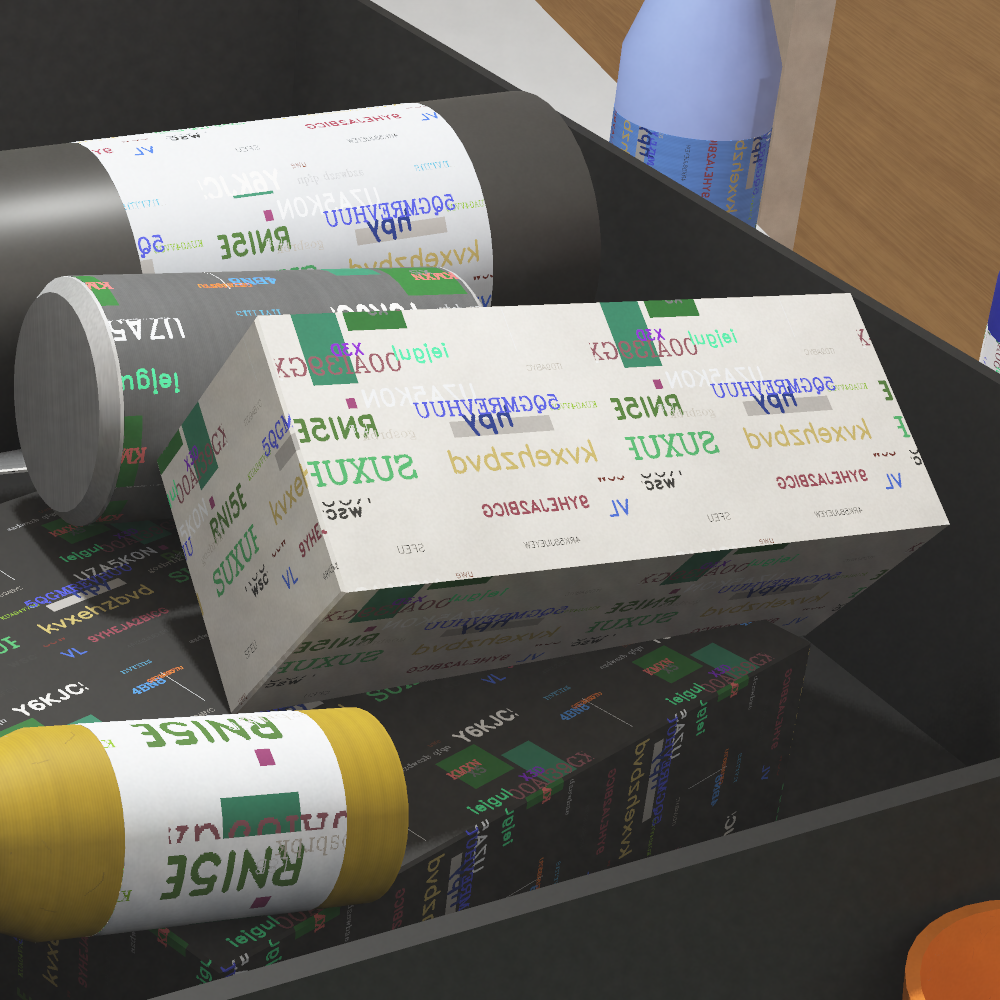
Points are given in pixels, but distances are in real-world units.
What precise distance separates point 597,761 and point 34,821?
0.551 feet

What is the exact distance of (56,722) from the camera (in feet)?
1.81

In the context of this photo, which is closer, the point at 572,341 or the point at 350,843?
the point at 350,843

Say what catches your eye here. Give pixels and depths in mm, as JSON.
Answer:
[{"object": "box", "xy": [534, 485], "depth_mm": 550}]

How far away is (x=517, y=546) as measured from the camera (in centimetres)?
53.9

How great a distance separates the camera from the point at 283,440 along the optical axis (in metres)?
0.53

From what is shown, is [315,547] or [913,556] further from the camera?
[913,556]

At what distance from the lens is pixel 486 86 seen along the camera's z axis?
0.87 m

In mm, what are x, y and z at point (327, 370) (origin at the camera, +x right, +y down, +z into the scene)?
(-40, -30, 538)

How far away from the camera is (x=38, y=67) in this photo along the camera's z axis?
3.081 ft

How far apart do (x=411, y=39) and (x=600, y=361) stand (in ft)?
1.21

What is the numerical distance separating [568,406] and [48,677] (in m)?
0.14

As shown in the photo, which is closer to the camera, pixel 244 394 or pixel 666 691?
pixel 244 394

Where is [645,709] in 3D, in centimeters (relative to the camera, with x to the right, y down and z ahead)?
(3.7, 5.3, 58.6)

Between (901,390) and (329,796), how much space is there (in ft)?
0.94

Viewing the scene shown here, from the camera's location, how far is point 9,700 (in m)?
0.56

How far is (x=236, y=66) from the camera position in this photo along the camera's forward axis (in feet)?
3.23

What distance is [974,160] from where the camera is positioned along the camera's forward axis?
4312 mm
